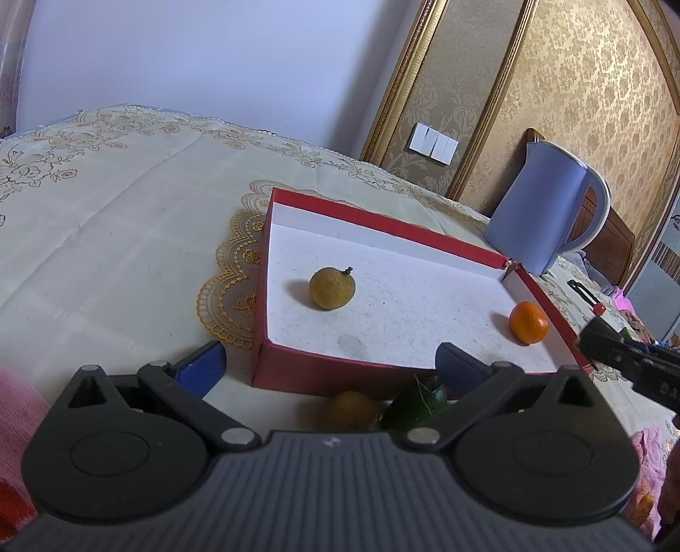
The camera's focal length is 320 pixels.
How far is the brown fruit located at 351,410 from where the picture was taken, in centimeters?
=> 12.7 centimeters
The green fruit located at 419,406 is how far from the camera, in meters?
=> 0.132 meters
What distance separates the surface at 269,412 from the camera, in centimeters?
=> 13.4 centimeters
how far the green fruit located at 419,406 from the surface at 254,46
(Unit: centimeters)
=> 93.5 centimeters
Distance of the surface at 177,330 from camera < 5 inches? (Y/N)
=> N
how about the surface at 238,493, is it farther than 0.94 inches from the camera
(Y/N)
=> Y
